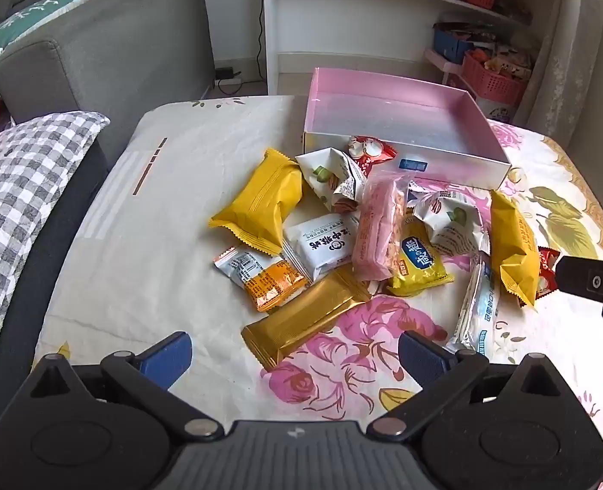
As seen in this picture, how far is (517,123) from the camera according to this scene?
0.814m

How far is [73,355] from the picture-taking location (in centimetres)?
21.5

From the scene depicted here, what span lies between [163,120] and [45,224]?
0.750ft

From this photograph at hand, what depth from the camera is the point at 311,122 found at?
37.9cm

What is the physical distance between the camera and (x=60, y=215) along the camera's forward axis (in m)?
0.329

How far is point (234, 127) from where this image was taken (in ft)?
1.309

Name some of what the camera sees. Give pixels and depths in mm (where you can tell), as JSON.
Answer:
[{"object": "grey sofa", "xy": [95, 58], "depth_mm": 379}, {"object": "pink packet", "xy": [379, 230], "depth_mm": 244}, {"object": "yellow packet", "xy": [263, 202], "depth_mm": 270}, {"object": "checked cushion", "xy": [5, 208]}, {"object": "gold bar packet", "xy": [306, 316], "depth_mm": 242}, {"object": "empty pink box", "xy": [400, 97], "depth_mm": 449}]

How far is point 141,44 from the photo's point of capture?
507mm

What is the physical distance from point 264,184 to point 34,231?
0.266m

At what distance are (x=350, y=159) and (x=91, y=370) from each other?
28.1cm

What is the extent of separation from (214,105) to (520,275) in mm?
447

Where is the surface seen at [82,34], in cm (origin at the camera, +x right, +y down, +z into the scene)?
(-33.6, -33.4, 32.6)

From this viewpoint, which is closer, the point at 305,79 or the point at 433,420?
the point at 433,420

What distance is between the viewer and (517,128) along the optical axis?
1.500 ft

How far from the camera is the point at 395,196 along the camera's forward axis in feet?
0.806

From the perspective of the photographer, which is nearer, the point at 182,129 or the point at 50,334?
the point at 50,334

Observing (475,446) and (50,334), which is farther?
(50,334)

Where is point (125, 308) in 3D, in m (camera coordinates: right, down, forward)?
(-0.155, 0.055, 0.247)
